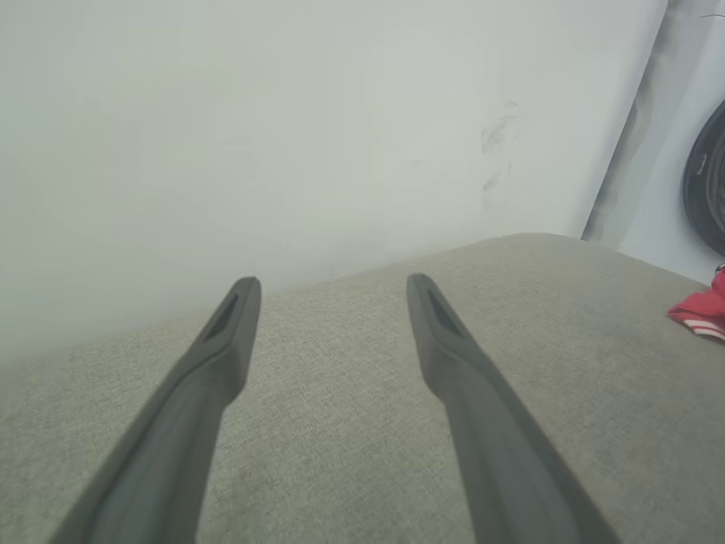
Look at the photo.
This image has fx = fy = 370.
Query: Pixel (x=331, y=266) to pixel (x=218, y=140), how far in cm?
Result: 24.6
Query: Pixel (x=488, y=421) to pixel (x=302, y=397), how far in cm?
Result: 16.8
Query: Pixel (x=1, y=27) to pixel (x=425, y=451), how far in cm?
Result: 43.4
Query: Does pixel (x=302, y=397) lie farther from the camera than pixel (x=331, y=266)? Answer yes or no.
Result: no
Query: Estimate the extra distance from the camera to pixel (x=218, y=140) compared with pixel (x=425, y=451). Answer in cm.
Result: 21.0
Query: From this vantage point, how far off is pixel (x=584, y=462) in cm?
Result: 19.3
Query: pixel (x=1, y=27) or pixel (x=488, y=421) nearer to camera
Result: pixel (x=488, y=421)
